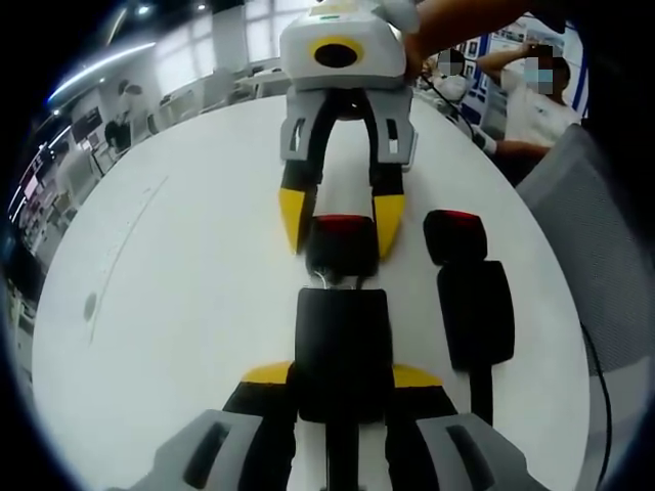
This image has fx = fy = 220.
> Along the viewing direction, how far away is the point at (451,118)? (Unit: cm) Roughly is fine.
The distance between the lens and the point at (451,118) is 158 centimetres.
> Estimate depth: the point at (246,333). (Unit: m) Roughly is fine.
The point at (246,333) is at a depth of 0.14 metres.
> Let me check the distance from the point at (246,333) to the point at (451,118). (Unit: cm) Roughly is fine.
distance from the point at (246,333) to the point at (451,118) is roughly 242 centimetres
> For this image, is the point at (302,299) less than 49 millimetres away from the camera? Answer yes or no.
No
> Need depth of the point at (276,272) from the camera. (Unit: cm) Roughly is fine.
The z-distance from the camera to the point at (276,272) is 17 centimetres.
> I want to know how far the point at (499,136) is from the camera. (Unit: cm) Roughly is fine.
The point at (499,136) is at a depth of 74 centimetres.
